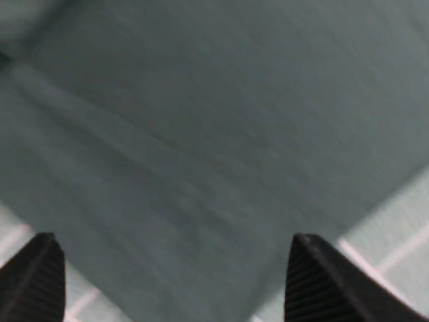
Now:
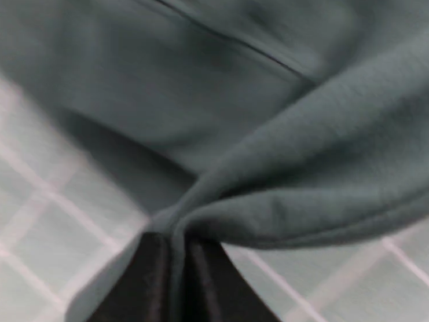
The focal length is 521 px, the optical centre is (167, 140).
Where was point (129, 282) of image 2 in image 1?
on the gripper
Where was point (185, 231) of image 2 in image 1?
on the gripper
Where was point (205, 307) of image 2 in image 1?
on the gripper
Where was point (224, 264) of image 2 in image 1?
on the gripper
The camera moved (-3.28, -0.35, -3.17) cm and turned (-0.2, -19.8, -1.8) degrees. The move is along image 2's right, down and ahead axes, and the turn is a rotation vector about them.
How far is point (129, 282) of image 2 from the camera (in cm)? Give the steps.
Match in image 1: it moves with the camera, so can't triangulate
Estimated depth ≈ 9.1 cm
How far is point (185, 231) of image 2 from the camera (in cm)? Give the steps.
Match in image 1: it moves with the camera, so can't triangulate
Estimated depth ≈ 11.3 cm
